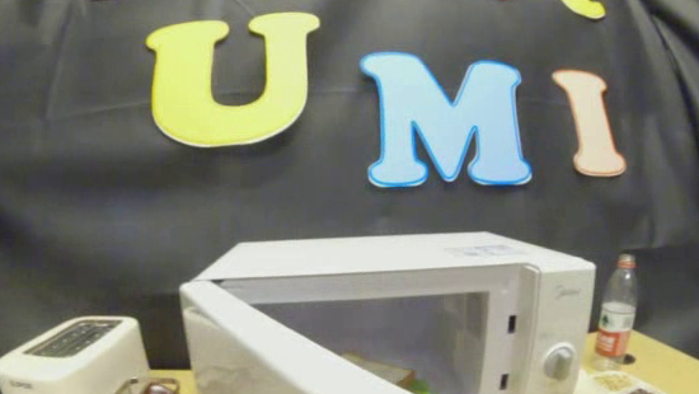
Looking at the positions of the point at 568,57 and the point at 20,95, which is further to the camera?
the point at 568,57

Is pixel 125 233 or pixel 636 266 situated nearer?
pixel 125 233

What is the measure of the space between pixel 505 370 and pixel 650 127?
3.317ft

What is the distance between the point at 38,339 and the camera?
414mm

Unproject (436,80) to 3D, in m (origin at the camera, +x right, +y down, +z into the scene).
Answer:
(0.188, -0.291, 0.840)

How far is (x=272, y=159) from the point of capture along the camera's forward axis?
0.76 meters

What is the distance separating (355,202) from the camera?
78.9 cm

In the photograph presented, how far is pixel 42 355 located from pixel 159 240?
35.3cm

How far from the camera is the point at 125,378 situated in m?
0.45

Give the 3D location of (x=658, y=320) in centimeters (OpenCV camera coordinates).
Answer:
(90.5, 34.7, 87.0)

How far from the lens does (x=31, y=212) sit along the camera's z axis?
627mm

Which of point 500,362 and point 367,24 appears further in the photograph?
point 367,24

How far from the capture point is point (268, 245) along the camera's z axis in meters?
0.62

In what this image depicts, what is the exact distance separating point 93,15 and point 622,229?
4.559 ft

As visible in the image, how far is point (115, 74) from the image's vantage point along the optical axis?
2.293 feet

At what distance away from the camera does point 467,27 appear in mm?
870

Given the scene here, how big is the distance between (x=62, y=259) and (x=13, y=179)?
226 mm
